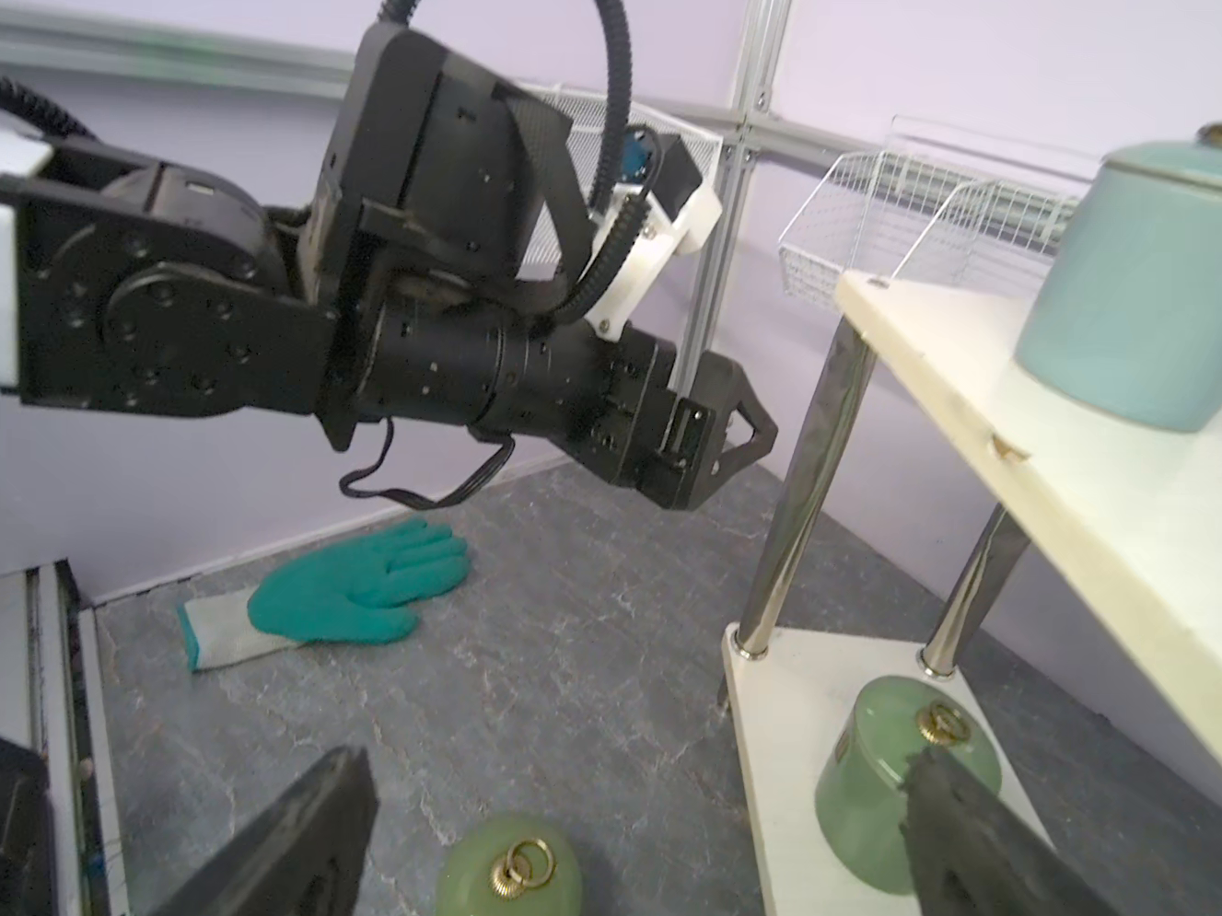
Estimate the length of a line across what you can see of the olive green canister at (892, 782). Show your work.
True span: about 11.3 cm
Edge pixels: (833, 852), (959, 706)
Apparent span = sqrt((959 - 833)^2 + (852 - 706)^2) = 193 px
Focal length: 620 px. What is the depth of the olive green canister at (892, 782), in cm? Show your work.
Depth = focal length * true span / apparent span = 620 * 11.3 / 193 = 36.3 cm
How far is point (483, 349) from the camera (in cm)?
21.8
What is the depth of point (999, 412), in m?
0.23
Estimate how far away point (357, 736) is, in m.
0.45
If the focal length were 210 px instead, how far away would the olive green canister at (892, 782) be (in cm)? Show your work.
Depth = focal length * true span / apparent span = 210 * 11.3 / 193 = 12.3 cm
